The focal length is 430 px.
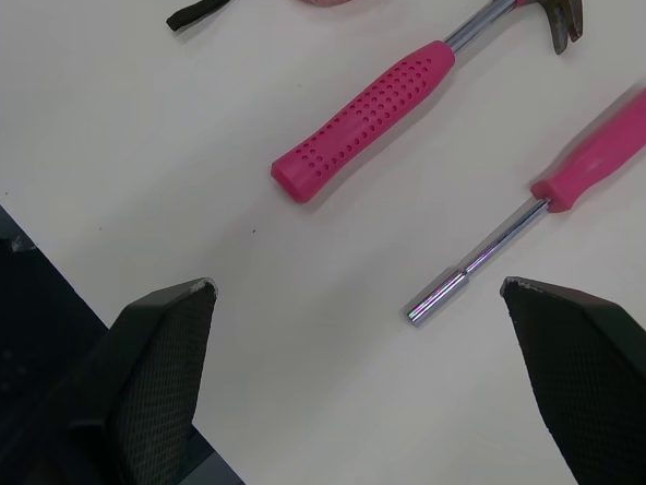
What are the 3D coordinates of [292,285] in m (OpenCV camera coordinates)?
(-0.016, 0.023, 0.221)

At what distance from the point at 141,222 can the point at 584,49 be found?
0.860ft

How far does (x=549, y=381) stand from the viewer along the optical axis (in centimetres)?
8.3

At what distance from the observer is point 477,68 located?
0.771ft

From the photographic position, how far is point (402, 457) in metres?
0.209

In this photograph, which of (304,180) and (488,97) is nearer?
(304,180)

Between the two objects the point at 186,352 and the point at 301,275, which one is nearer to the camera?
the point at 186,352

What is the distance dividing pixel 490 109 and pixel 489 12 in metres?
0.051

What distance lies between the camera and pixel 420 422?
21.4 centimetres

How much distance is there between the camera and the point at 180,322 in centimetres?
7.9

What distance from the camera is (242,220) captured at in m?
0.225

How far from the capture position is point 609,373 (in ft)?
0.212

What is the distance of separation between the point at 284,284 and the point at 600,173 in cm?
17.2

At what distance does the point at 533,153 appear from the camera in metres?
0.231

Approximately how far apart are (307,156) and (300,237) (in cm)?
4.2

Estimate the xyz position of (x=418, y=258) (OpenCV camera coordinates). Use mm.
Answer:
(50, 9, 224)

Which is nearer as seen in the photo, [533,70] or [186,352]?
[186,352]

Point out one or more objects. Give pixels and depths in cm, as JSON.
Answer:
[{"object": "nut driver", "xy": [569, 184], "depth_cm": 21.2}]
